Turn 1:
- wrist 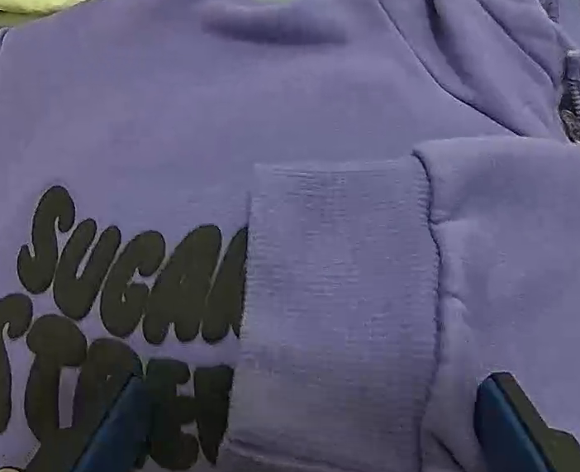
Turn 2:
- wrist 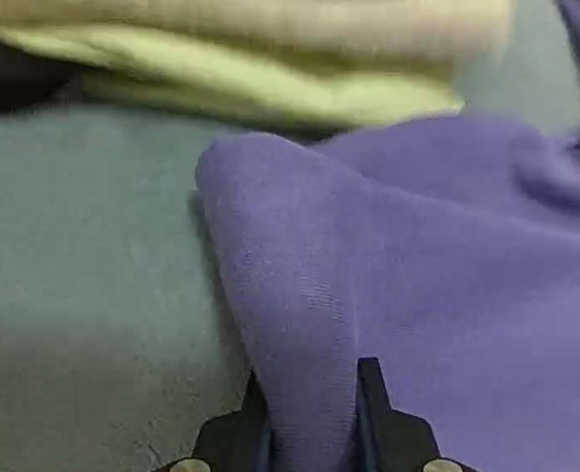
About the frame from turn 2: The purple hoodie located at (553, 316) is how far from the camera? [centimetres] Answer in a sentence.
As far as I can tell, the purple hoodie located at (553, 316) is 12.9 centimeters from the camera.
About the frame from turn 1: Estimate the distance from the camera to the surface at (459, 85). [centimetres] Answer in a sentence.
The scene depth at the surface at (459, 85) is 17.5 centimeters.
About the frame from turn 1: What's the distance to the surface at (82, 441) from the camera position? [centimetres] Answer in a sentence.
From where the picture was taken, the surface at (82, 441) is about 8.3 centimeters away.
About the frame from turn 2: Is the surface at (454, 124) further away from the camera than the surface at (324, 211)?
yep
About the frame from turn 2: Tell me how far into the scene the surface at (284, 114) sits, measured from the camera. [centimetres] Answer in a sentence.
The scene depth at the surface at (284, 114) is 15.9 centimeters.
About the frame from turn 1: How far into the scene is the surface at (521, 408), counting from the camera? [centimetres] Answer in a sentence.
The distance between the lens and the surface at (521, 408) is 9.0 centimeters.
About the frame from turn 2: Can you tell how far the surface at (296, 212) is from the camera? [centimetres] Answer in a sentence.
The estimated depth of the surface at (296, 212) from the camera is 11.4 centimeters.
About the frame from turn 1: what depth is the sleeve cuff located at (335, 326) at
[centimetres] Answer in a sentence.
Along the camera's viewing axis, the sleeve cuff located at (335, 326) is 11.9 centimeters out.
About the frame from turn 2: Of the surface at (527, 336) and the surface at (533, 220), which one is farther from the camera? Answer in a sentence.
Checking the surface at (533, 220) against the surface at (527, 336), the farther from the camera turns out to be the surface at (533, 220).
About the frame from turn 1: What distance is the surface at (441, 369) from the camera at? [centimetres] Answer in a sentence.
The distance from the camera to the surface at (441, 369) is 10.9 centimeters.
